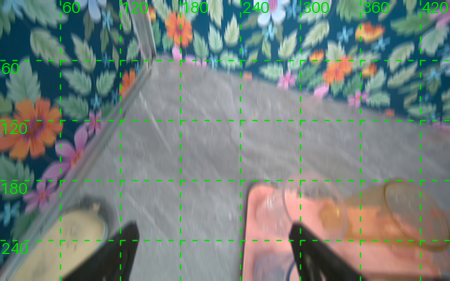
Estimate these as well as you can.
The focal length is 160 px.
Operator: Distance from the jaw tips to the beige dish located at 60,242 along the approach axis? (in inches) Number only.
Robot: 2.9
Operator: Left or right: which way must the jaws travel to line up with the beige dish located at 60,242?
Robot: left
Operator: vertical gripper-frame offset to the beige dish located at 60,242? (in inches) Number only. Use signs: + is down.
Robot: +5.2
